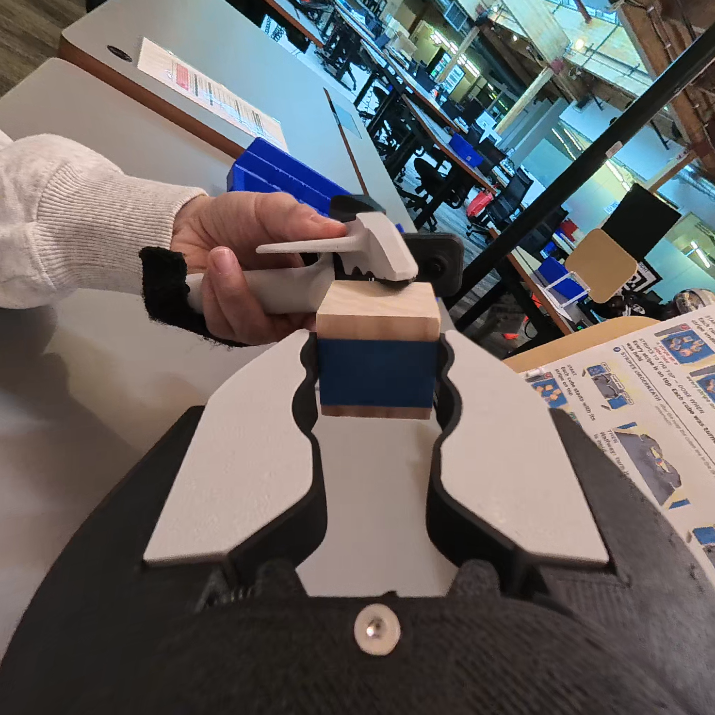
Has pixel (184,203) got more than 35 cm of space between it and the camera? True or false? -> false
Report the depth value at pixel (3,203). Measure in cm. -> 22.9
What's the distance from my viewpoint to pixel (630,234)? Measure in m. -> 1.673
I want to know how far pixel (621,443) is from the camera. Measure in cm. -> 36.7
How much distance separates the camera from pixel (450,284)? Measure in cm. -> 27.6
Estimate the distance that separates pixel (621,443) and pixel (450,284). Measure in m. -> 0.252
